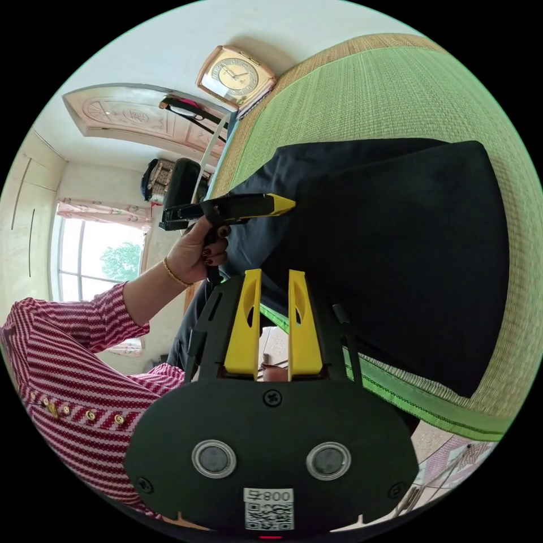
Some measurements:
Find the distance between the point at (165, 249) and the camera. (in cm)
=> Approx. 330.3 cm.
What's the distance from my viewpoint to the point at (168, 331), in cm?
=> Approx. 384.8 cm.
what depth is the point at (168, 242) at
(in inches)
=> Approx. 129.7 in.
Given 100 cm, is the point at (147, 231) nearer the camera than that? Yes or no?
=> No.
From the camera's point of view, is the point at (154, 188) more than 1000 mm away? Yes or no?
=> Yes.
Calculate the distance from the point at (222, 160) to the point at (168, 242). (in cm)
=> Approx. 312.8 cm.
